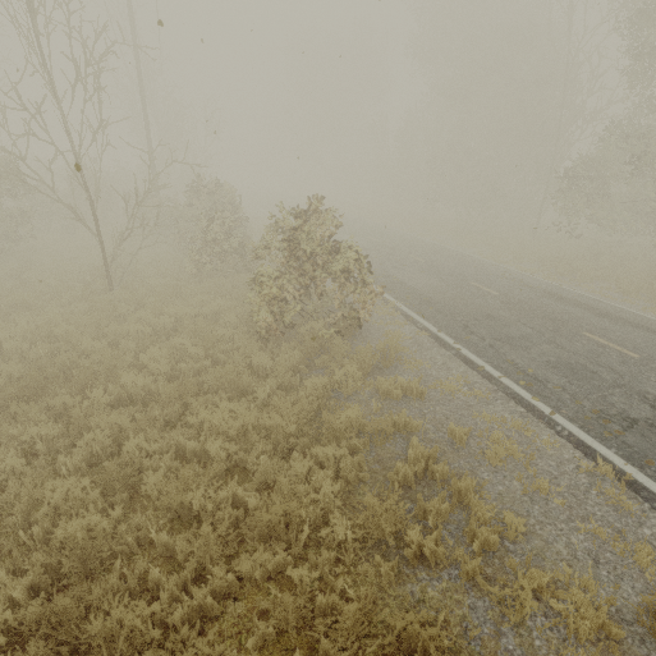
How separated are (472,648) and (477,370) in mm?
5797

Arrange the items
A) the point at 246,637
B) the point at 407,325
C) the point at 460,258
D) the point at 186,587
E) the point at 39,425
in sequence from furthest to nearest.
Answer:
the point at 460,258 → the point at 407,325 → the point at 39,425 → the point at 186,587 → the point at 246,637

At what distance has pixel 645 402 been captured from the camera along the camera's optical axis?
7.39 m

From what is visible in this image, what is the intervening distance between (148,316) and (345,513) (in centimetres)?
771

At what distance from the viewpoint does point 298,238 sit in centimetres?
950

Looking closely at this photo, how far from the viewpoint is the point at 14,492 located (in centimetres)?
499

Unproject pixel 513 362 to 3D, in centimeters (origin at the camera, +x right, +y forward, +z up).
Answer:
(409, 889, -77)

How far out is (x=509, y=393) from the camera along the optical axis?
7879 mm

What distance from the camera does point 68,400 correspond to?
688cm

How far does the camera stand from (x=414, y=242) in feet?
75.1

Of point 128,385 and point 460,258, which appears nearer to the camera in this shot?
point 128,385

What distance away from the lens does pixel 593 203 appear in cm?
1865

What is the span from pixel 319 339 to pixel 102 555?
6185 millimetres

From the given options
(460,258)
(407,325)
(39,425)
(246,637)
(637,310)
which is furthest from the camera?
(460,258)

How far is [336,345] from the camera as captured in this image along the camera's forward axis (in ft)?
29.9

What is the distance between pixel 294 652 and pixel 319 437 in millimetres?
3261

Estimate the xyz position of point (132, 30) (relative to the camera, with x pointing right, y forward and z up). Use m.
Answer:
(-9.42, 20.45, 14.37)

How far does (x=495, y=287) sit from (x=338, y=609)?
12715 millimetres

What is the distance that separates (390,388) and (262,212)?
29757mm

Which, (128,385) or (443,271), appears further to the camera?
(443,271)

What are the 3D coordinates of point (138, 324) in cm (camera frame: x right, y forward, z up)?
(-434, 954, 8)

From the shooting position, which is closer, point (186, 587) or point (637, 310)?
point (186, 587)

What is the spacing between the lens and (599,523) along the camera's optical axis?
5.06 meters
